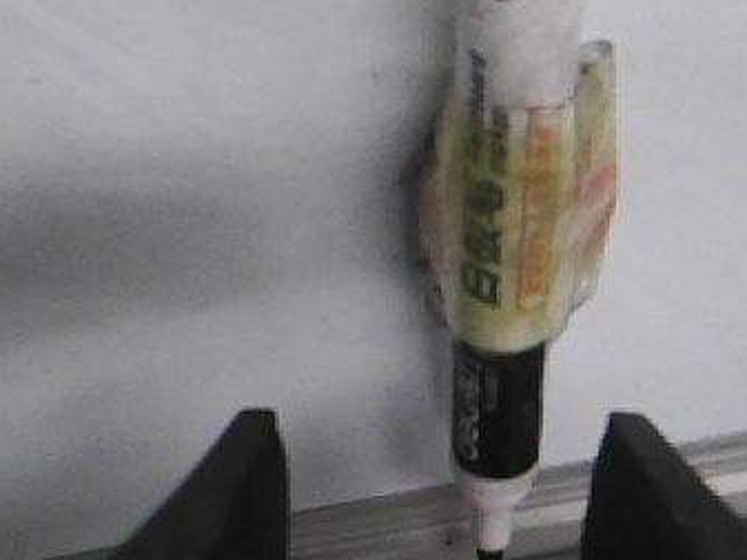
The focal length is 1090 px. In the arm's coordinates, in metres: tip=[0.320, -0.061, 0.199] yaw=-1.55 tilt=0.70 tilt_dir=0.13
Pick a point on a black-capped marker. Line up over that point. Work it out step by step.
Black-capped marker: at (515, 136)
Spot straight below the gripper: (458, 518)
Error right in the image: about 0.008 m
Error up in the image: about 0.043 m
Image right, in the arm's axes = (cos(yaw), sin(yaw)) = (cos(-1.55), sin(-1.55)) = (0.021, -1.000)
Image up, in the arm's axes = (-sin(yaw), cos(yaw)) = (1.000, 0.021)
Move = error right * image right + error up * image up = 0.008 * (0.021, -1.000) + 0.043 * (1.000, 0.021) = (0.043, -0.007) m
Target = tip + move = (0.320, -0.061) + (0.043, -0.007) = (0.363, -0.068) m
Distance to move = sqrt(0.043^2 + (-0.007)^2) = 0.044 m
Lined up before the move (within 0.02 m)? 0.044 >= 0.02, so no
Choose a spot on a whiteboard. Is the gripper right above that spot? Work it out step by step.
Whiteboard: at (38, 91)
Spot straight below the gripper: (458, 518)
Error right in the image: about -0.058 m
Error up in the image: about 0.053 m
Image right, in the arm's axes = (cos(yaw), sin(yaw)) = (cos(-1.55), sin(-1.55)) = (0.021, -1.000)
Image up, in the arm's axes = (-sin(yaw), cos(yaw)) = (1.000, 0.021)
Move = error right * image right + error up * image up = -0.058 * (0.021, -1.000) + 0.053 * (1.000, 0.021) = (0.052, 0.059) m
Target = tip + move = (0.320, -0.061) + (0.052, 0.059) = (0.372, -0.002) m
Distance to move = sqrt(0.052^2 + 0.059^2) = 0.079 m
Lined up (within 0.02 m)? 0.079 >= 0.02, so no
